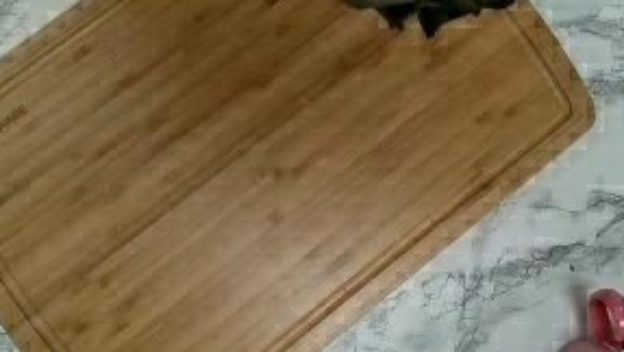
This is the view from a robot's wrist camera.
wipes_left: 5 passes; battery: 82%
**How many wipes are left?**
There are 5 passes left.

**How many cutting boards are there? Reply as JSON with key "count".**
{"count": 1}

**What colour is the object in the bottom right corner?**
Pinkish red.

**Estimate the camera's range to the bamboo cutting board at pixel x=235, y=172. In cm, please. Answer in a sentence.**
From the lens, the bamboo cutting board at pixel x=235, y=172 is about 45.9 centimetres away.

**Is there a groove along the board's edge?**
Yes, a groove runs along the board's edge.

